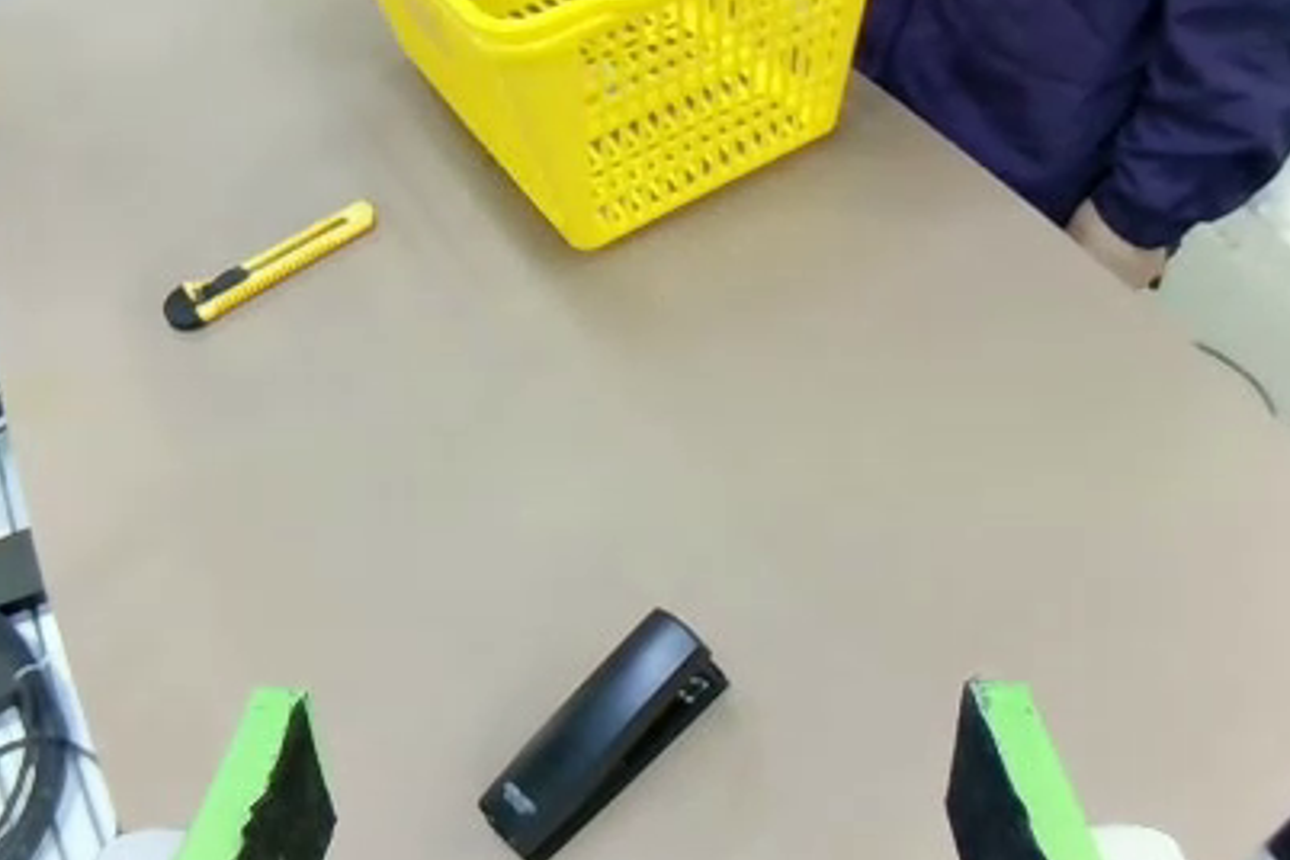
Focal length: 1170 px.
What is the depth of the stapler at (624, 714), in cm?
47.5
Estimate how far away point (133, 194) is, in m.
0.776
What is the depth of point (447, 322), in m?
0.658
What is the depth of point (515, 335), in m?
0.645
